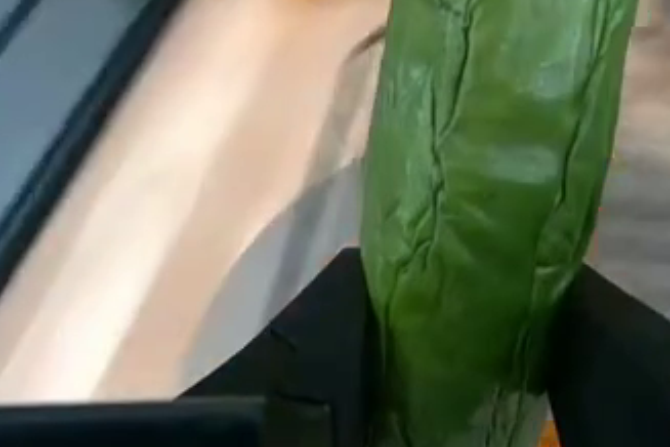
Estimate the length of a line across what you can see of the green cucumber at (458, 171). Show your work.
Real size: about 3.1 cm
Edge pixels: (364, 156), (601, 195)
Size in pixels = sqrt((601 - 364)^2 + (195 - 156)^2) = 240 px
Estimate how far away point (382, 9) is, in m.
0.549
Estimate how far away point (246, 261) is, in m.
0.438
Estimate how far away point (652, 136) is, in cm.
45.6
